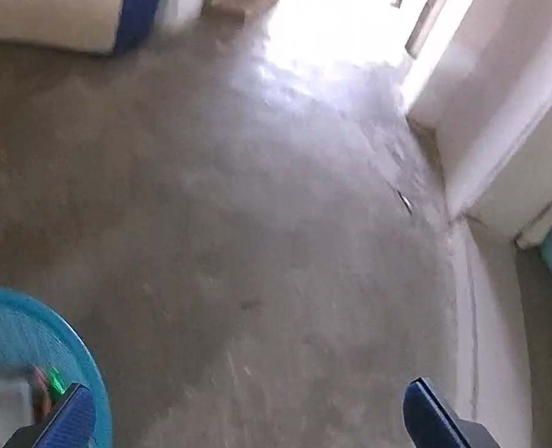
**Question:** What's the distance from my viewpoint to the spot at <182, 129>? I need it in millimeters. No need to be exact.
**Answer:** Close to 868 millimeters.

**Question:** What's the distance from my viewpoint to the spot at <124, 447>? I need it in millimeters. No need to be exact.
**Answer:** Close to 409 millimeters.

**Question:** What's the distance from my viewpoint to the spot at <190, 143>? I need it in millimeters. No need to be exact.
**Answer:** Close to 842 millimeters.

